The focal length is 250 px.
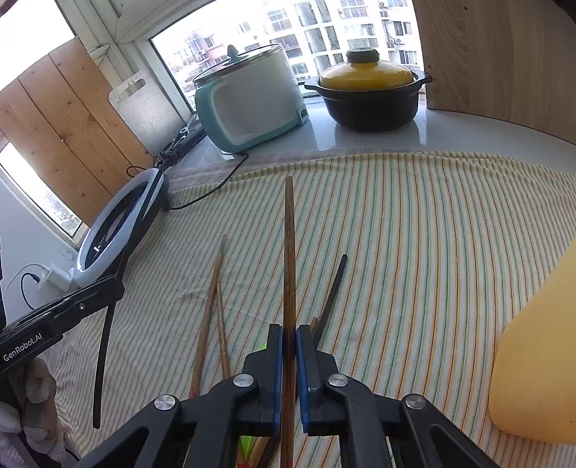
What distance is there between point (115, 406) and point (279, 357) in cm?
25.9

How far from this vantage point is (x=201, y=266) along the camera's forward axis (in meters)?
0.272

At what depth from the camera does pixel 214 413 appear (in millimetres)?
57

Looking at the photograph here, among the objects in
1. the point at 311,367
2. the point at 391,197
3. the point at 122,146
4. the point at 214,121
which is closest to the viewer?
the point at 311,367

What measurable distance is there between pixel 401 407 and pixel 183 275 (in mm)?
266

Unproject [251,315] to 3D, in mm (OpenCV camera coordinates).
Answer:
(-32, 72, 215)

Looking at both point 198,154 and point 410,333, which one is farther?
point 198,154

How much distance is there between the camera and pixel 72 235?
17.10 inches

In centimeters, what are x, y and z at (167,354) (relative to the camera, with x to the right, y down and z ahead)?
(-12.2, 11.8, 21.3)

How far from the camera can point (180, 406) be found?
0.195ft

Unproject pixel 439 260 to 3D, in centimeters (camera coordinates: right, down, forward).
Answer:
(13.2, 1.9, 19.1)

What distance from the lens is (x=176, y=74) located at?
553 millimetres

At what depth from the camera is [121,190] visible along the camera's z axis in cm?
44.8

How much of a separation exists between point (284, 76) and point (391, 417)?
43.9 cm

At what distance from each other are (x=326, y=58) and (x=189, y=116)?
41.3 centimetres

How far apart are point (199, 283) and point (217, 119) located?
0.243 m

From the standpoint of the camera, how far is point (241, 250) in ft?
0.879

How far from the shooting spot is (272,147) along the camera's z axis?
39.9cm

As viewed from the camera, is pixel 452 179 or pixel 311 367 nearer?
pixel 311 367

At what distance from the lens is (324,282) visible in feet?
0.702

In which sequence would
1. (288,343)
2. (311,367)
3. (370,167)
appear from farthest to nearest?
(370,167)
(288,343)
(311,367)

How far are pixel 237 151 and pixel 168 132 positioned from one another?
0.338m

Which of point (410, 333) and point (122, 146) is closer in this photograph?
point (410, 333)
